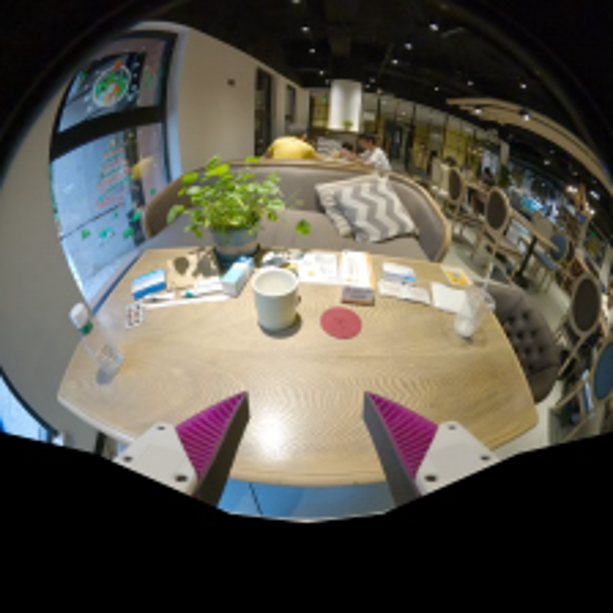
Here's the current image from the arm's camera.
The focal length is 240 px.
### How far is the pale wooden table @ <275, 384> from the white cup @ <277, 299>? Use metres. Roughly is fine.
0.15 m.

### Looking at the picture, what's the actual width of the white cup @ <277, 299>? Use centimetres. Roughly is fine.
9 cm.

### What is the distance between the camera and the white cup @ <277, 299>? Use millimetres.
416 mm.

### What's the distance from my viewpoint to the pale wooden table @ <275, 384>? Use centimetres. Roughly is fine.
39 cm.

